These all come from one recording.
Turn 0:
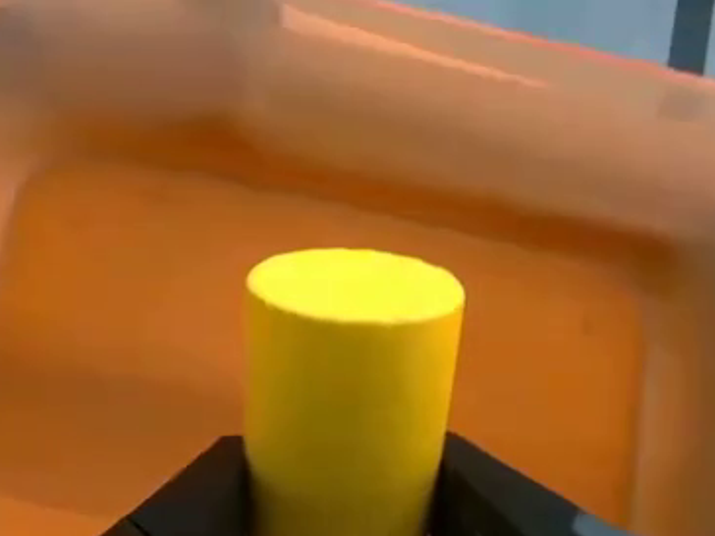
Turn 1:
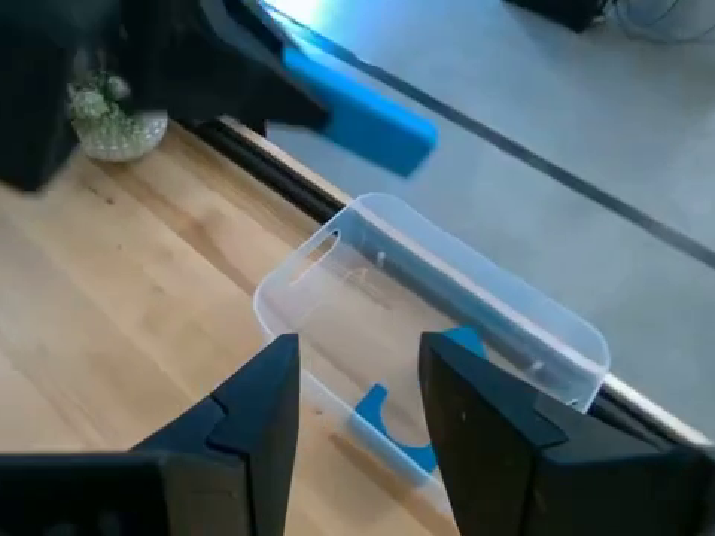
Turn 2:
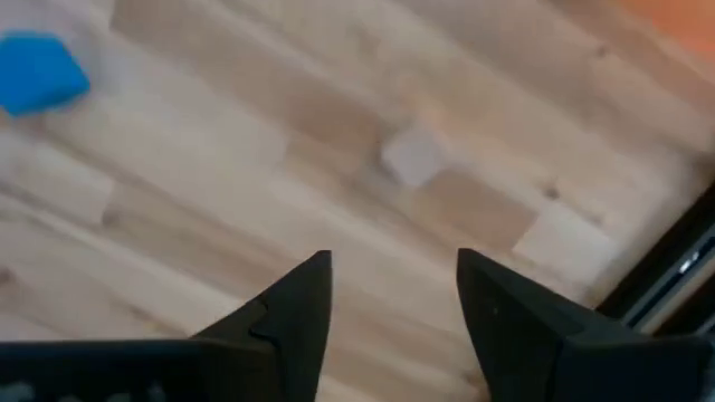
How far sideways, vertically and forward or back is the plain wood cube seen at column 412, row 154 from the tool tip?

right by 0.020 m, up by 0.003 m and forward by 0.131 m

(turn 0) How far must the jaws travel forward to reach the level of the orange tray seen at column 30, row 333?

roughly 0.052 m

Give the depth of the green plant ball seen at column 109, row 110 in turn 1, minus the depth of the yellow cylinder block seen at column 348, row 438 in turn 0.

0.302 m

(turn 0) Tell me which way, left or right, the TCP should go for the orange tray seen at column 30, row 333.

left

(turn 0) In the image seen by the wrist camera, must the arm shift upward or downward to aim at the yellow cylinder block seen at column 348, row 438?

up

